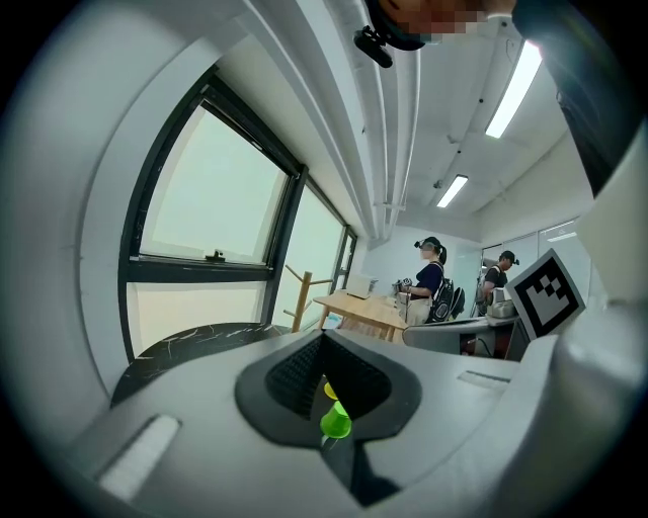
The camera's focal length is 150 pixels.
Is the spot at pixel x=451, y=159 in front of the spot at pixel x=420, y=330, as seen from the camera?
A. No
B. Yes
A.

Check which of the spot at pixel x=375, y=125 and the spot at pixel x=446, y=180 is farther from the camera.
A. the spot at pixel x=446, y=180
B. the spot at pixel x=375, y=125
A.

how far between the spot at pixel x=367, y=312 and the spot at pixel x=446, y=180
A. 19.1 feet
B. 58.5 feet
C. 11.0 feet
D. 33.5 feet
C.

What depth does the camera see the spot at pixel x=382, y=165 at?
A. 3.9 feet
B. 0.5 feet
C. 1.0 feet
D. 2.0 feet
A.

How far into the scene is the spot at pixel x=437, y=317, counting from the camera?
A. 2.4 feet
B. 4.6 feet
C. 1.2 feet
B.

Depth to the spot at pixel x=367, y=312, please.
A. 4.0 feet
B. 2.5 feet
A.

